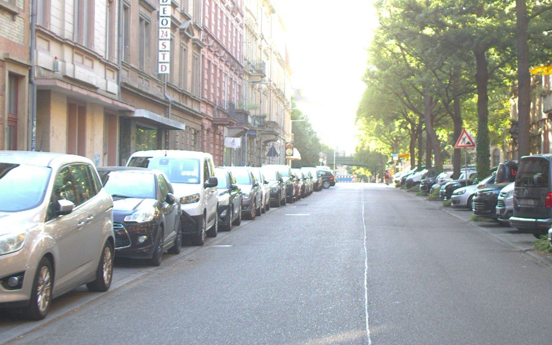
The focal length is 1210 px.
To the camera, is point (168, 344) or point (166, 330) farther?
point (166, 330)

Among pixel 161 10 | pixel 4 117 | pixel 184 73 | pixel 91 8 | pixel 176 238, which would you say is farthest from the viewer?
pixel 184 73

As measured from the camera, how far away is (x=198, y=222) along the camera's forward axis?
22.3 meters

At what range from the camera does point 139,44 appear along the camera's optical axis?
142 feet

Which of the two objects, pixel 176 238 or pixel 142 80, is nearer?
pixel 176 238

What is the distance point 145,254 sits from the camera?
1769 cm

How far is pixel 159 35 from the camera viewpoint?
47612 millimetres

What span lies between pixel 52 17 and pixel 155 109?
31.8ft

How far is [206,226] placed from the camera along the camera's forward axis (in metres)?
22.5

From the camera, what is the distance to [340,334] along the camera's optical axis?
11.2 metres

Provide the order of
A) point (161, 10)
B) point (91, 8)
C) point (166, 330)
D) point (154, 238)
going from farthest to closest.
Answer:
1. point (161, 10)
2. point (91, 8)
3. point (154, 238)
4. point (166, 330)

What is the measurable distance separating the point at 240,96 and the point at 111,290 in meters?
63.7

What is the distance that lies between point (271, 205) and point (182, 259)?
17226 millimetres

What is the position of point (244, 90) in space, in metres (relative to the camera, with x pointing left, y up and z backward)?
(2.06, 5.29, -78.15)

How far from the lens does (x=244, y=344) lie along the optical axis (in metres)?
10.6

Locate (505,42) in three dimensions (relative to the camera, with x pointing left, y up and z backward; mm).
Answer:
(-8251, 4628, -43670)

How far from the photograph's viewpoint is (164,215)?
18.1 meters

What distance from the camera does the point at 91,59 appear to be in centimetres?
3568

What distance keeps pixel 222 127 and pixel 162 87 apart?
19710 millimetres

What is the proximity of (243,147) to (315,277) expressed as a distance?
61.7 metres

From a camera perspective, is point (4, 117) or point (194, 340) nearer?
point (194, 340)

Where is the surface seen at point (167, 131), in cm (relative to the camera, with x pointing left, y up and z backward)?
(450, 168, -5028)

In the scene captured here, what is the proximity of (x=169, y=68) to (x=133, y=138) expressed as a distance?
19.2 ft
